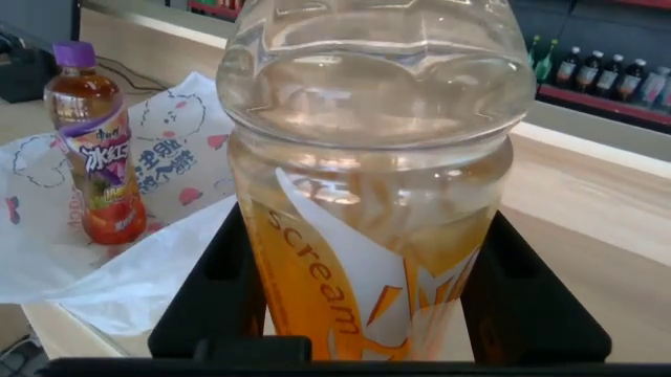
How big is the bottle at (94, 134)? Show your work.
Physical span ≈ 20.1 cm
Edges: (66, 42), (127, 242)
Span in pixels = √((127 - 66)² + (242 - 42)²) = 209 px
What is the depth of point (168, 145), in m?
0.442
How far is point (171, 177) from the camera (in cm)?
45.4
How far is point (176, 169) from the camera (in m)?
0.461
